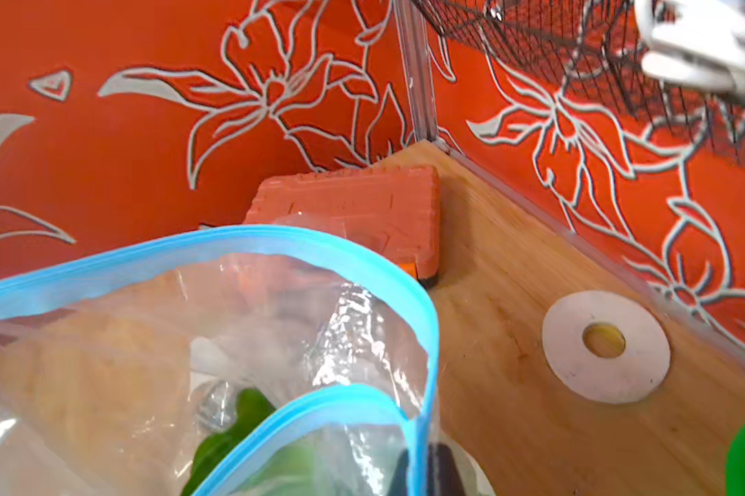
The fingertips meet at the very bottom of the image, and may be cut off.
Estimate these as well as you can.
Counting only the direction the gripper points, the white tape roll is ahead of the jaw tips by 269mm.
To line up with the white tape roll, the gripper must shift right.
